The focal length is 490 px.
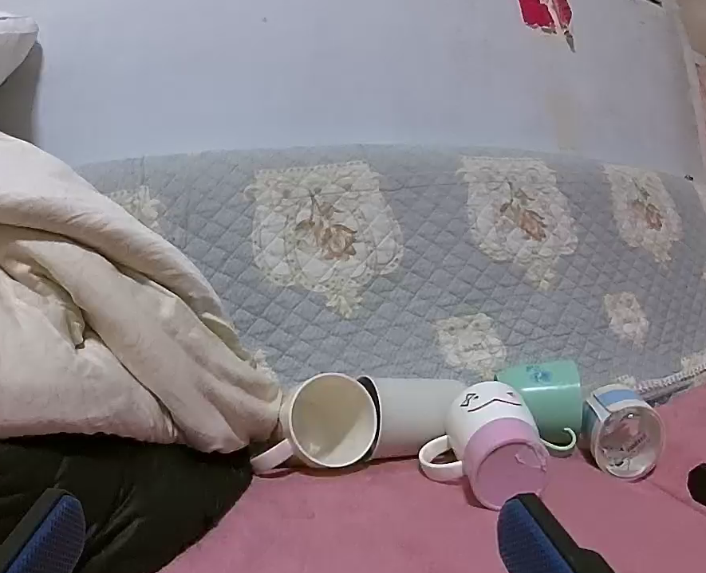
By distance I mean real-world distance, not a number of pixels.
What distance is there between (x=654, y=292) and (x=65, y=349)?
814 millimetres

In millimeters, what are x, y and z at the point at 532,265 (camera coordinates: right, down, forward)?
(254, -34, 664)

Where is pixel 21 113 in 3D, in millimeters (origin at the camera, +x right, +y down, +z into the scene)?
(-484, -284, 588)

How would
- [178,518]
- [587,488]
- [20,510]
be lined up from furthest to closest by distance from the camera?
[587,488], [178,518], [20,510]

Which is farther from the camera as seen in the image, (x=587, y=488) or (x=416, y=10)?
(x=416, y=10)

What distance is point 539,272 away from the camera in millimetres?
664

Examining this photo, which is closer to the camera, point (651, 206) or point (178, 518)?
point (178, 518)

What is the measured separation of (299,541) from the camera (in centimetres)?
28.8

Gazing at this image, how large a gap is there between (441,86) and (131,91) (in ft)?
1.569

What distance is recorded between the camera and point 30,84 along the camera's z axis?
0.588m

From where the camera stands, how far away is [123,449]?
27.1 centimetres

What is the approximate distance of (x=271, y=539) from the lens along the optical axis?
0.948ft

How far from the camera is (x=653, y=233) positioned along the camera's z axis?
74.3 cm

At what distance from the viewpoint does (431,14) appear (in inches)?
29.13

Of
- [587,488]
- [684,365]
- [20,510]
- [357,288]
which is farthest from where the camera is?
[684,365]

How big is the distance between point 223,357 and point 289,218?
0.274 meters

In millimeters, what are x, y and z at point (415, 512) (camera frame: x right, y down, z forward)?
(49, 163, 330)

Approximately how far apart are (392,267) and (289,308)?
0.456ft

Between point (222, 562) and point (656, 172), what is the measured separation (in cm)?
94.3

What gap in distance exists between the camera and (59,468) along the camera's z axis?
22.5 centimetres

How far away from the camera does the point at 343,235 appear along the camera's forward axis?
0.614m

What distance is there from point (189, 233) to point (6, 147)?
0.911ft

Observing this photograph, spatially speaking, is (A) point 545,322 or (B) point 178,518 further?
(A) point 545,322
